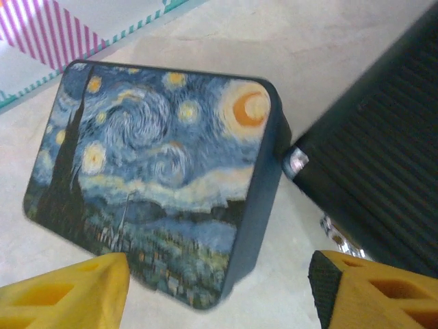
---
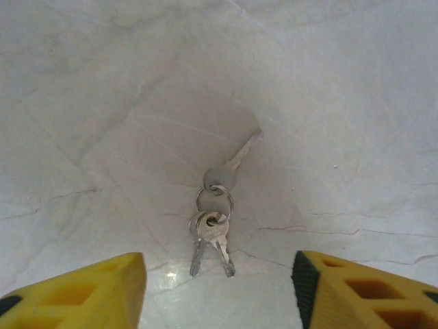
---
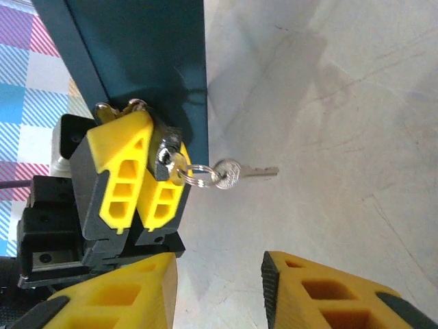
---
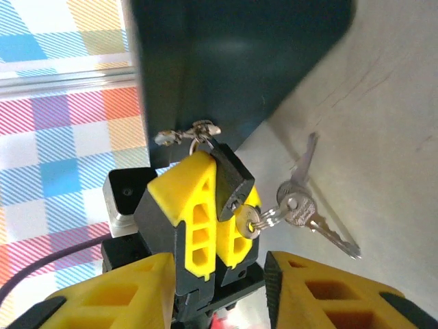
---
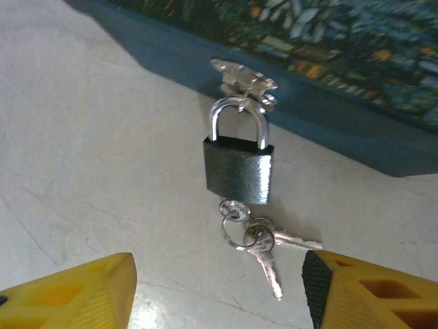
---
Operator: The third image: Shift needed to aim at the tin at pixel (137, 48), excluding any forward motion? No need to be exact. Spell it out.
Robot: Left by four centimetres, up by seven centimetres
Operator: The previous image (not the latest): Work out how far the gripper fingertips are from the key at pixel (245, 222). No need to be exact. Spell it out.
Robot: Five centimetres
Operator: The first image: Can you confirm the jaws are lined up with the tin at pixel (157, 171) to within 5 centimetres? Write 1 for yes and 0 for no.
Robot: 1
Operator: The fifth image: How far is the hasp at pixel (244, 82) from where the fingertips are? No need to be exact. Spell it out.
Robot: Six centimetres
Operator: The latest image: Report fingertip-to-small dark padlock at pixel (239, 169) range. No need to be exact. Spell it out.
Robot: Four centimetres
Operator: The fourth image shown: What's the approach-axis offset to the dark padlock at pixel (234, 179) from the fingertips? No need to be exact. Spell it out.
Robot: Five centimetres
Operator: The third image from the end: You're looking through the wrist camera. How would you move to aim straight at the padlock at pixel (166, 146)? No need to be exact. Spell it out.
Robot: Left by three centimetres, up by two centimetres
